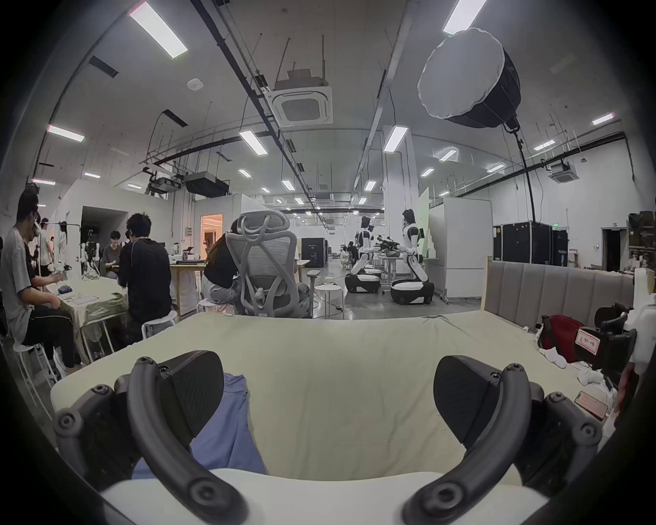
Given the spot at pixel (x=459, y=306) and the spot at pixel (x=287, y=152), the farther one from the lens is the spot at pixel (x=287, y=152).
The camera's distance to the spot at pixel (x=351, y=141) comes out to 5.80 m.
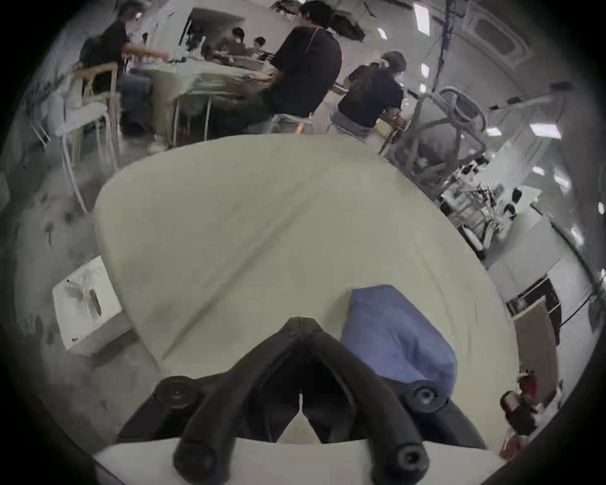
Given the spot at pixel (x=235, y=275) and the spot at pixel (x=377, y=267), the farther one from the lens is the spot at pixel (x=377, y=267).
The camera's distance to the spot at pixel (x=190, y=265) comes out to 0.17 m.
